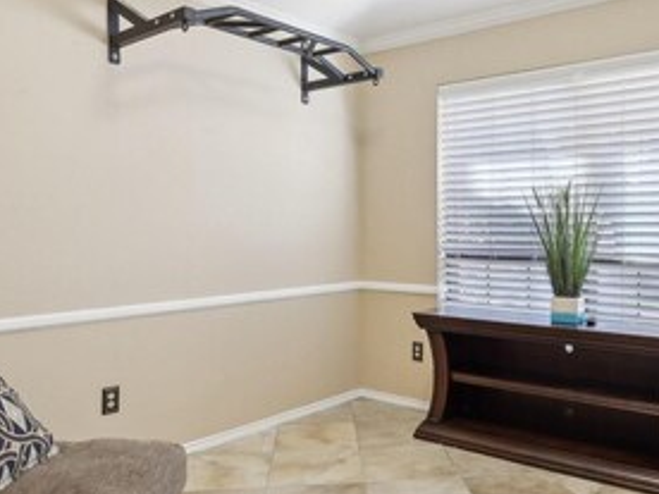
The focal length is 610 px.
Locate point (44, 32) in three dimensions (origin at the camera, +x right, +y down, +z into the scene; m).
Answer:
(-1.17, -0.90, 2.71)

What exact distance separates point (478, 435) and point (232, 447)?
51.6 inches

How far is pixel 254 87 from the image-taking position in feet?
11.5

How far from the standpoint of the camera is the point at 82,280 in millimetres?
2843

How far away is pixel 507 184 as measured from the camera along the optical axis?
11.6ft

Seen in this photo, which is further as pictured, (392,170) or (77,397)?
(392,170)

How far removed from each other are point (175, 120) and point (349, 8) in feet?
4.27

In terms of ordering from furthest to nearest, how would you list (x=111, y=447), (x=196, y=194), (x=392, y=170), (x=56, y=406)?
(x=392, y=170)
(x=196, y=194)
(x=56, y=406)
(x=111, y=447)

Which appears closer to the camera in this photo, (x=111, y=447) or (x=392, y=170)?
(x=111, y=447)

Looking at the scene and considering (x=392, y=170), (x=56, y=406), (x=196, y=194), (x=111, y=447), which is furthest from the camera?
(x=392, y=170)

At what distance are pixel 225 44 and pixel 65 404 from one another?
1.94 meters

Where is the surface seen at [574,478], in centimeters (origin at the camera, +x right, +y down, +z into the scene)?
(116, 108, 276)

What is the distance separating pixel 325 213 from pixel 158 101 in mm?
1276

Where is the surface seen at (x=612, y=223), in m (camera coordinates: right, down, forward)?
(1.51, -0.13, 3.09)

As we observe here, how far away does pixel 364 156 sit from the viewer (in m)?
4.15

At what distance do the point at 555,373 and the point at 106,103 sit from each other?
2.60 metres

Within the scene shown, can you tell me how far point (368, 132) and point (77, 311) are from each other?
2.17 meters

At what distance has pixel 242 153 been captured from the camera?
11.4 ft

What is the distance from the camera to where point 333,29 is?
3.86 metres

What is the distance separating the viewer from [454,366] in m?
3.42

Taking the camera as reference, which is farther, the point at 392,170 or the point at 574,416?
the point at 392,170

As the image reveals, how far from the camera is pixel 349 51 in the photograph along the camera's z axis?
10.6ft

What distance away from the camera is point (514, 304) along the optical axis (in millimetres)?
3545
